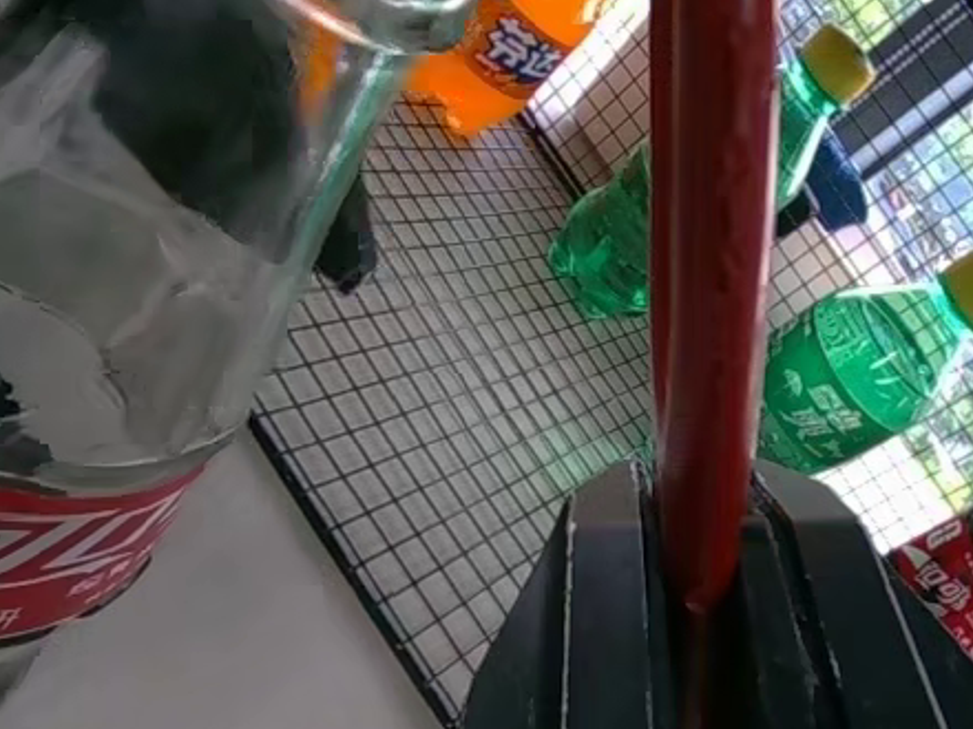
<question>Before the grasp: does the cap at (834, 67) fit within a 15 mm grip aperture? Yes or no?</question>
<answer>No</answer>
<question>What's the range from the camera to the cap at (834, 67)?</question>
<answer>14.0 in</answer>
